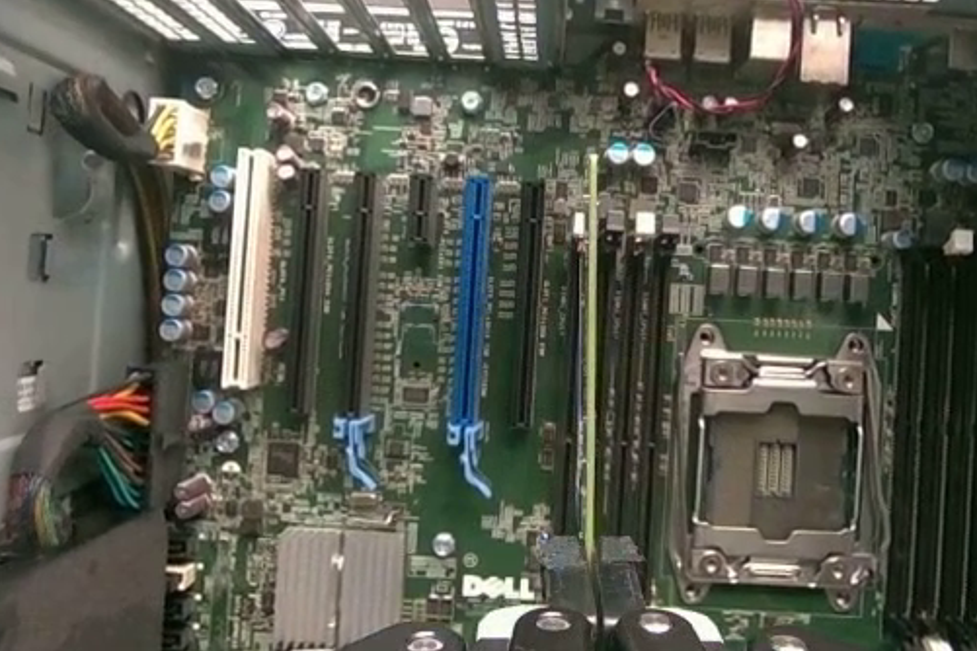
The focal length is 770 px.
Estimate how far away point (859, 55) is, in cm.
28.3
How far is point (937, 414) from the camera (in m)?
0.28
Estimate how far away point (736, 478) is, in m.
0.28
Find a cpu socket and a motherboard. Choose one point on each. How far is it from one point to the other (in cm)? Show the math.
Cpu socket: at (775, 445), depth ~ 28.3 cm
Motherboard: at (392, 254), depth ~ 28.7 cm
Offset in the image plane ~ 15.8 cm
Depth offset = 28.7 - 28.3 = 0.4 cm
Total distance = sqrt(offset in the image plane**2 + depth offset**2) = sqrt(15.8**2 + 0.4**2) = 15.8 cm
